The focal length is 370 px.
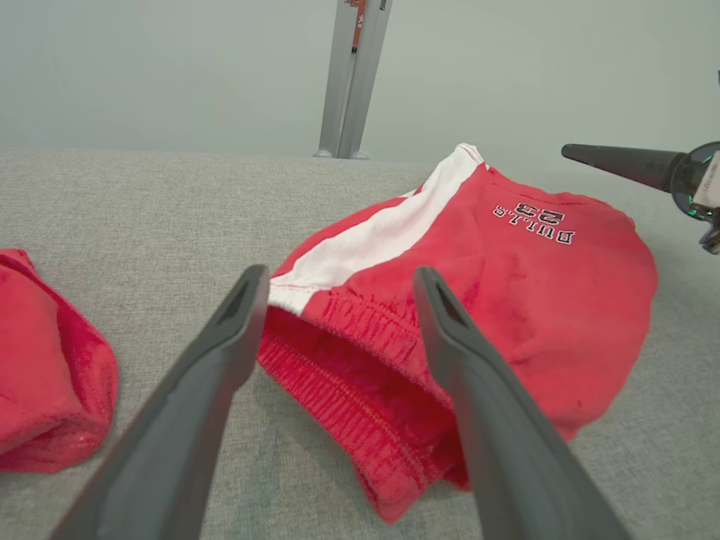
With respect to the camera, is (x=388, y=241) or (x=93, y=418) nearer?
(x=93, y=418)

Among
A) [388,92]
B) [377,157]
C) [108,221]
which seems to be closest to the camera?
[108,221]

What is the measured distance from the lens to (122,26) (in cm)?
44.2

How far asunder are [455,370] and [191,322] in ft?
0.456

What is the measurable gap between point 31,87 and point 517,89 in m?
0.772

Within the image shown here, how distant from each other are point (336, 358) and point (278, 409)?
4.1 centimetres

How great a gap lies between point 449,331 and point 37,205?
0.882ft

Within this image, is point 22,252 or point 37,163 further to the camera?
point 37,163

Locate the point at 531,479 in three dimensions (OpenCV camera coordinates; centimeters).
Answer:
(2.6, 3.1, 5.7)

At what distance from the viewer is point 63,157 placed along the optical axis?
26.9cm

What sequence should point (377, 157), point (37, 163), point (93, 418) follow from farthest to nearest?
1. point (377, 157)
2. point (37, 163)
3. point (93, 418)

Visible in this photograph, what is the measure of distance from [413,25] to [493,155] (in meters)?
0.301

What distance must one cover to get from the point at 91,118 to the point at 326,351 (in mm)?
601

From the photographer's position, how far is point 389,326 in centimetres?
12.2

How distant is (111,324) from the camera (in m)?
0.162

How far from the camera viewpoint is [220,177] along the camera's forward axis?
0.916ft

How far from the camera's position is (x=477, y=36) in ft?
1.876

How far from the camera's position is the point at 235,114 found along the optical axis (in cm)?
56.0

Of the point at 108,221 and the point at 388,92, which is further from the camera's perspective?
the point at 388,92

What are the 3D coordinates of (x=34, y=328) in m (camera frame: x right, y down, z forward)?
(-0.115, 0.021, 0.117)

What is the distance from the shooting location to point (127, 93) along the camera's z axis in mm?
498

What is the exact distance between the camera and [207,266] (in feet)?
0.661

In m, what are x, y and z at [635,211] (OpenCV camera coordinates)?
(0.284, -0.061, 0.394)
